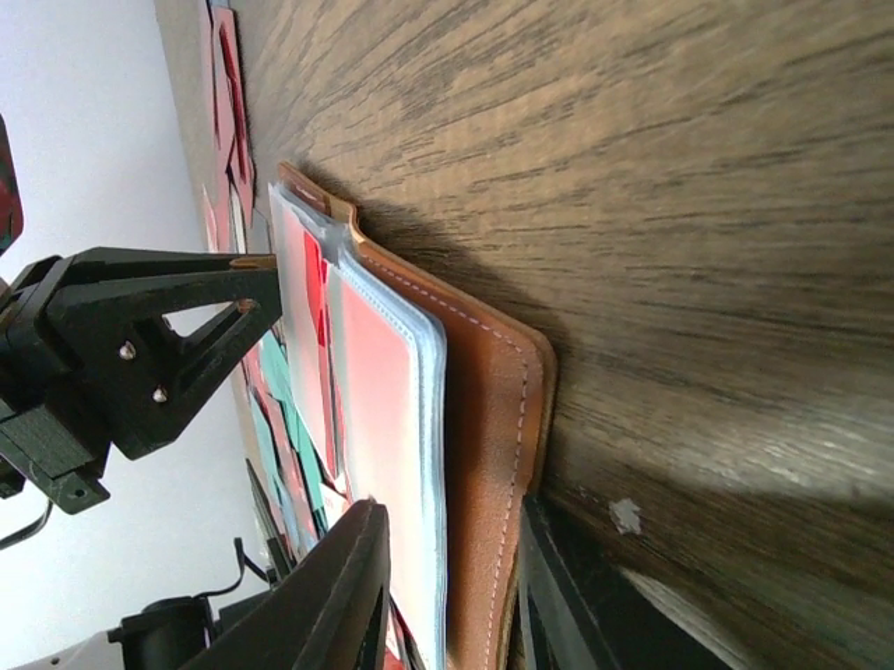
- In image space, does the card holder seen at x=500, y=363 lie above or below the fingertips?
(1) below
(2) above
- (2)
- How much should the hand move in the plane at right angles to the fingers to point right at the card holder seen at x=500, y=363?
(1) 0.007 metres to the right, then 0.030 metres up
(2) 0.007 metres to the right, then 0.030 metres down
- (1)
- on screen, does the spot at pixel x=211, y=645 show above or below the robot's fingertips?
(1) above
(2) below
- (2)
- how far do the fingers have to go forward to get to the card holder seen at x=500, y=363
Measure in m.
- 0.006 metres
